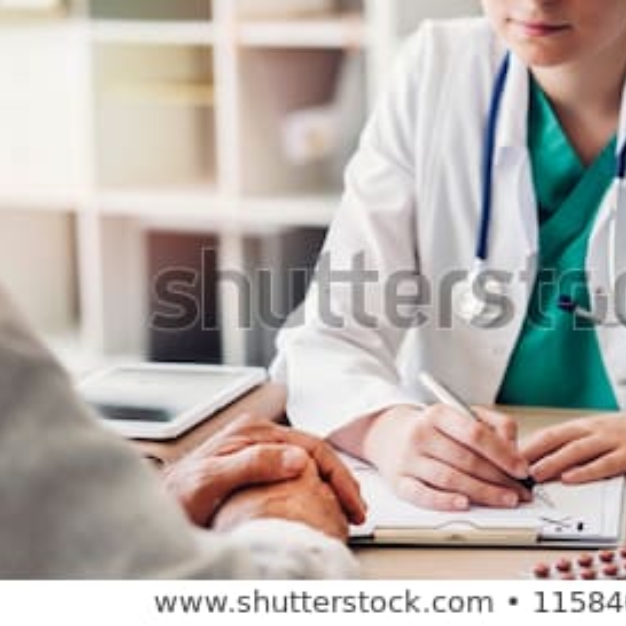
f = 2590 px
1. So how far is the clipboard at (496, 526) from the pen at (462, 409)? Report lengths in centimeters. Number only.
17.4
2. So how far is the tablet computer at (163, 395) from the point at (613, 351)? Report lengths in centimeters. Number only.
47.2
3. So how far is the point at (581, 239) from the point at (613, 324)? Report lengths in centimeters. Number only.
9.1
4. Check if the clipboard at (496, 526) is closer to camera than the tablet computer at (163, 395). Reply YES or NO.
YES
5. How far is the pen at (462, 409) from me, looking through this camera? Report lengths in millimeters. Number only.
2194
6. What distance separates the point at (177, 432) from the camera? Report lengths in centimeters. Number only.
229.2
